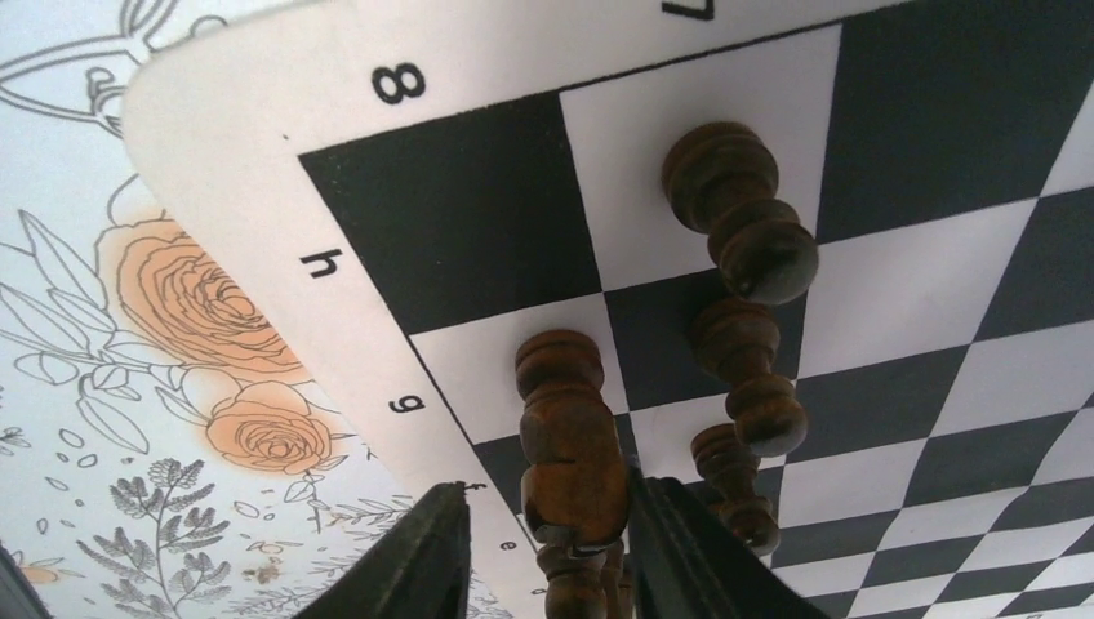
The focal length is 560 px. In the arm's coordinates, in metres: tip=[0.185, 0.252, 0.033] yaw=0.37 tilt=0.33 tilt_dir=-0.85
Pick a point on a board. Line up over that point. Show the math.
Board: at (258, 155)
Spot straight below the gripper: (545, 385)
Offset right in the picture ~ -0.038 m
Offset up in the picture ~ 0.056 m
Picture right, in the arm's axes = (cos(yaw), sin(yaw)) = (cos(0.37), sin(0.37)) = (0.932, 0.362)
Picture up, in the arm's axes = (-sin(yaw), cos(yaw)) = (-0.362, 0.932)
Move = offset right * picture right + offset up * picture up = -0.038 * (0.932, 0.362) + 0.056 * (-0.362, 0.932) = (-0.056, 0.038) m
New position = tip + move = (0.185, 0.252) + (-0.056, 0.038) = (0.129, 0.290) m
Distance to move = sqrt((-0.056)**2 + 0.038**2) = 0.068 m
Lined up to begin with (within 0.02 m)? 0.068 >= 0.02, so no
